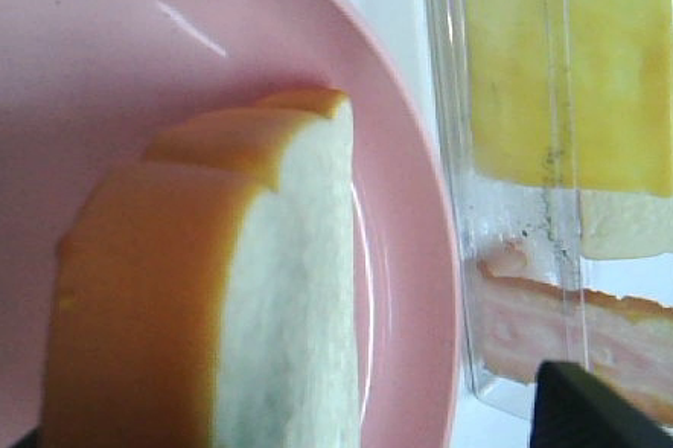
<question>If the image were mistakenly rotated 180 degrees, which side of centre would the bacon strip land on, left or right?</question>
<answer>Left.</answer>
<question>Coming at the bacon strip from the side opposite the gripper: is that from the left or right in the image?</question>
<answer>Right.</answer>
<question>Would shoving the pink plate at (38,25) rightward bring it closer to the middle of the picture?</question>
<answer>Yes.</answer>
